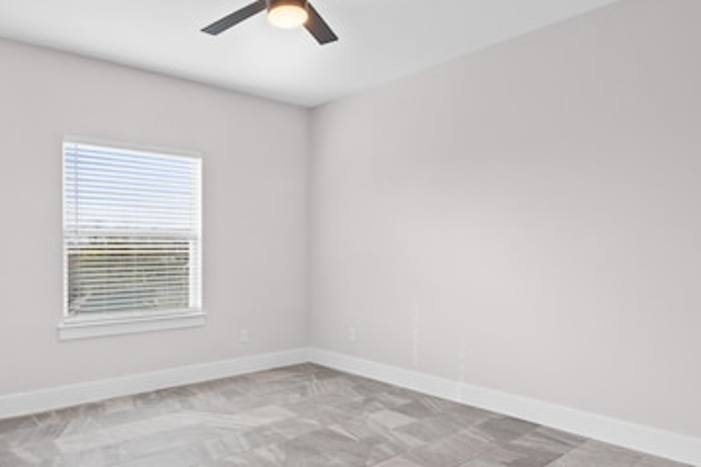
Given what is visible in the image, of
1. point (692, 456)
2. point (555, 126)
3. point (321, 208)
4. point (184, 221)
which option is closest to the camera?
point (692, 456)

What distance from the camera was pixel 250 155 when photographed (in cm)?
507

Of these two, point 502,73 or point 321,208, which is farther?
point 321,208

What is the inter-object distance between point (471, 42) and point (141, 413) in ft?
11.8

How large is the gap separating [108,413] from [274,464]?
1517 mm

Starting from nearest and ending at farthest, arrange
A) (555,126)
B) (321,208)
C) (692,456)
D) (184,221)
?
(692,456) < (555,126) < (184,221) < (321,208)

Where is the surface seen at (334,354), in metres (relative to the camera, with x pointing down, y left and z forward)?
(1.20, 0.18, 5.27)

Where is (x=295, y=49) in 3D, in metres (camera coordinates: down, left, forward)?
(-1.34, 0.42, 3.92)

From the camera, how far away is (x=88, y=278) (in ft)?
13.1

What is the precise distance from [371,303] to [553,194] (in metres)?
1.90

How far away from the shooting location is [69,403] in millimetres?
3779

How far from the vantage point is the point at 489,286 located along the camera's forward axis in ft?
13.5

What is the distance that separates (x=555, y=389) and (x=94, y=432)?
305 centimetres

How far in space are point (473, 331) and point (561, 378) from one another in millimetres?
713

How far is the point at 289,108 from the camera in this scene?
5.43 meters

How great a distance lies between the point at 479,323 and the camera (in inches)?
164

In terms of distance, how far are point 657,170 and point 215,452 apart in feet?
10.1

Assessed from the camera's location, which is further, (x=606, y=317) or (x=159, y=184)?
(x=159, y=184)

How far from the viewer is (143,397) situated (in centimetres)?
407

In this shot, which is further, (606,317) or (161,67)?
(161,67)

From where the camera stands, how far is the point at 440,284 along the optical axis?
443cm

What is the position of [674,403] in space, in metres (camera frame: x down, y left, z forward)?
(0.97, -1.82, 3.22)

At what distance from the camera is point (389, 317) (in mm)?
4790
